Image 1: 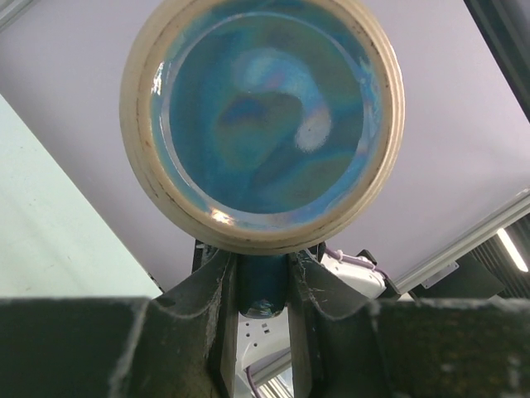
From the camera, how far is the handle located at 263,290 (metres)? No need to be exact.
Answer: 0.09 m
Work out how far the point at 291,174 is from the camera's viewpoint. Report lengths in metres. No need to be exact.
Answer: 0.10 m
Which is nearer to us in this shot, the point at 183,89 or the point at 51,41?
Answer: The point at 183,89
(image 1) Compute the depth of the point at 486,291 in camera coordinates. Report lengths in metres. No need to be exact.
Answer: 0.84 m
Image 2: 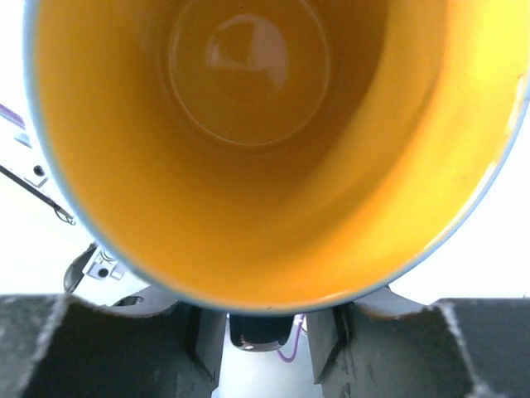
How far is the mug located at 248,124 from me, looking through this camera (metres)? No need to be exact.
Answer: 0.14 m
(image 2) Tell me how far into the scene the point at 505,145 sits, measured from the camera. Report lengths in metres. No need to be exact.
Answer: 0.06 m
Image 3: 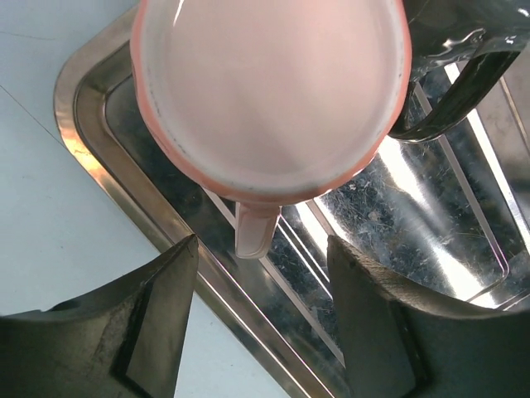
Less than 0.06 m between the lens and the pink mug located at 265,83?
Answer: No
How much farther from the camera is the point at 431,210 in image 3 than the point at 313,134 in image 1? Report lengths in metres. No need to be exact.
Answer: 0.10 m
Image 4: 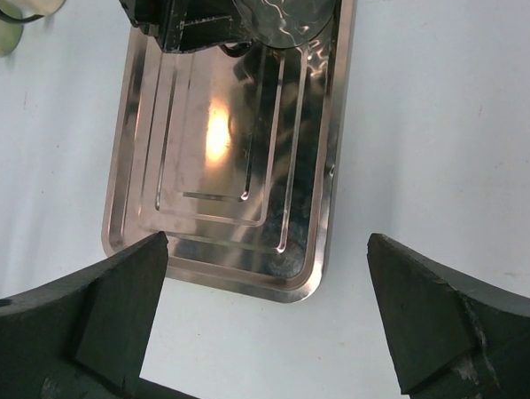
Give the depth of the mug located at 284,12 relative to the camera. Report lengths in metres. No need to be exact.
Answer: 0.29 m
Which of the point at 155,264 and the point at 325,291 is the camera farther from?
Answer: The point at 325,291
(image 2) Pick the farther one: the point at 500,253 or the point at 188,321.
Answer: The point at 500,253
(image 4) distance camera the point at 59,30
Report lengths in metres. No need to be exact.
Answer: 0.47 m
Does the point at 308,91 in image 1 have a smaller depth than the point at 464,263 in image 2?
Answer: Yes
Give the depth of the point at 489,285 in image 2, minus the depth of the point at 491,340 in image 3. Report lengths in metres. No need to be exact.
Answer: 0.34 m
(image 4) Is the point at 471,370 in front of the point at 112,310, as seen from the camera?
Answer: Yes
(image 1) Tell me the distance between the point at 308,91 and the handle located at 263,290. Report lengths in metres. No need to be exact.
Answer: 0.06 m
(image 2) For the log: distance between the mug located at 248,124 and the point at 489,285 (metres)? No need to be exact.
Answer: 0.39 m
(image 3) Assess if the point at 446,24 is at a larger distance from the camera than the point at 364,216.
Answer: No
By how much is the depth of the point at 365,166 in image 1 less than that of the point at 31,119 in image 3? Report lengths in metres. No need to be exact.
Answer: 0.07 m
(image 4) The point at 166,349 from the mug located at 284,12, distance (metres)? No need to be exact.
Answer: 0.34 m
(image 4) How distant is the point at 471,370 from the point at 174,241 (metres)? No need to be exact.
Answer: 0.33 m
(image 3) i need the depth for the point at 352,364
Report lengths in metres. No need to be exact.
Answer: 0.11 m
